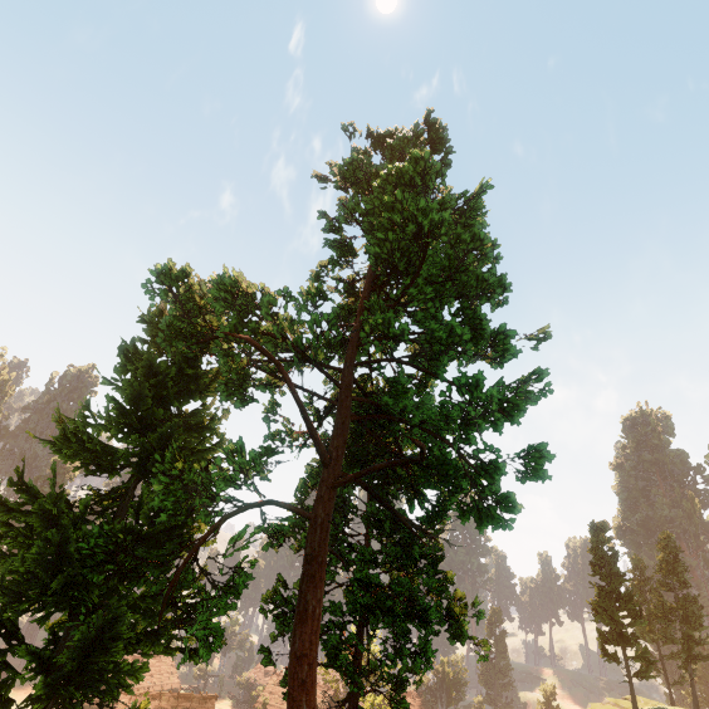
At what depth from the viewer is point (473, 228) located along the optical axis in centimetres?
1646

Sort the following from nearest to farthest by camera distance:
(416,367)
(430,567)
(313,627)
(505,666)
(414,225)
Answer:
(313,627), (414,225), (416,367), (430,567), (505,666)

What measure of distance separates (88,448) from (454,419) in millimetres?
15384

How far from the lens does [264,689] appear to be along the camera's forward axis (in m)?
66.3

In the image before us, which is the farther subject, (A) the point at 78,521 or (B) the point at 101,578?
(A) the point at 78,521

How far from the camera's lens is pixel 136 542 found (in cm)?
1523

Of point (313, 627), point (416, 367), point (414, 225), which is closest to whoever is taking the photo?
point (313, 627)

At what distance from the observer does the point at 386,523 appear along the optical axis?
65.1 feet

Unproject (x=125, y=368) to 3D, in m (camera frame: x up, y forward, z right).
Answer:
(-0.67, 18.11, -10.40)

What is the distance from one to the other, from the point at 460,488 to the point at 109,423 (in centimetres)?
1608

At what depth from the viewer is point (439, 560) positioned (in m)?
20.0

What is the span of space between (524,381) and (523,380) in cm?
130

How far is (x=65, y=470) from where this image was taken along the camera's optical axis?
7816 cm

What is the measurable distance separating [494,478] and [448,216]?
9.81 meters

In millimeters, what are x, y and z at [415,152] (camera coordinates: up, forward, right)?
(7618, 15655, 2310)

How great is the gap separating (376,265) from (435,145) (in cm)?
1319

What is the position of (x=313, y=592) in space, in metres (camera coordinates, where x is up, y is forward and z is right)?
(-7.07, 11.60, -1.21)

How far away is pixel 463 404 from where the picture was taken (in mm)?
11624

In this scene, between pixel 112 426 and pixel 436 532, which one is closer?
pixel 112 426

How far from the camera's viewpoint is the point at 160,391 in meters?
17.8

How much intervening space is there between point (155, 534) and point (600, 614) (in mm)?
42592

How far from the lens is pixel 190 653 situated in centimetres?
1418

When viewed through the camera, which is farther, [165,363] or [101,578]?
[165,363]
